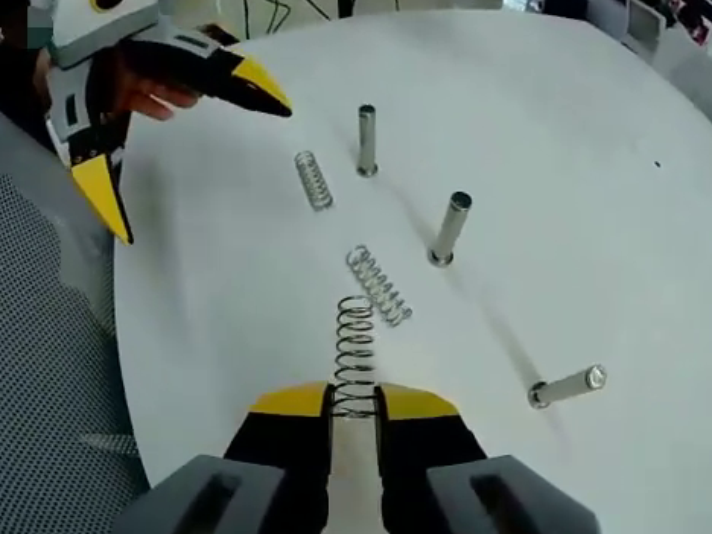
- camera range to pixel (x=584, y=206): 255 millimeters.
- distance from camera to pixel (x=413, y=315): 197 millimeters.
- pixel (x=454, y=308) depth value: 199 millimeters.
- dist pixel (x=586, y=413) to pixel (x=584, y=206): 197 millimeters.
